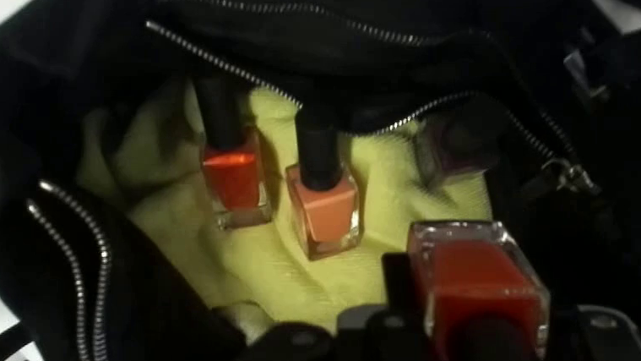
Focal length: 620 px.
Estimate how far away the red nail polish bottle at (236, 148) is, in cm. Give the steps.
Actual size: about 2.6 cm
Endpoints: (201, 154), (259, 145)
Size in pixels = sqrt((259 - 201)^2 + (154 - 145)^2) = 59 px
Depth = focal length * actual size / size in pixels = 620 * 2.6 / 59 = 27.3 cm
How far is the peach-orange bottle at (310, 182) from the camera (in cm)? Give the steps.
Actual size: about 2.8 cm
Endpoints: (287, 187), (351, 175)
Size in pixels = sqrt((351 - 287)^2 + (187 - 175)^2) = 65 px
Depth = focal length * actual size / size in pixels = 620 * 2.8 / 65 = 26.7 cm
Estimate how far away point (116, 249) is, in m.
0.21
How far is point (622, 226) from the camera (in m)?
0.22
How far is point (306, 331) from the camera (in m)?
0.12
